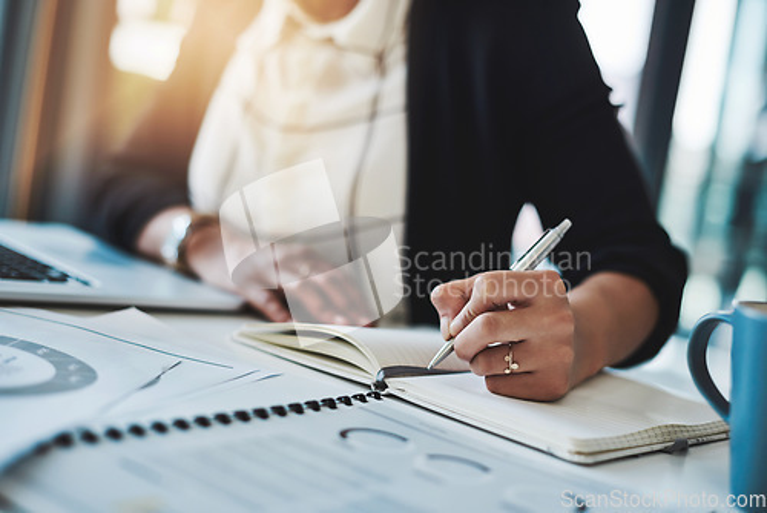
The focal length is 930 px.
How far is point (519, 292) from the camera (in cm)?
49.5
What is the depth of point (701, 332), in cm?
45.0
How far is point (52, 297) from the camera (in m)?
0.595
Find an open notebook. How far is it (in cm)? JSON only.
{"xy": [468, 401], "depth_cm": 47.3}
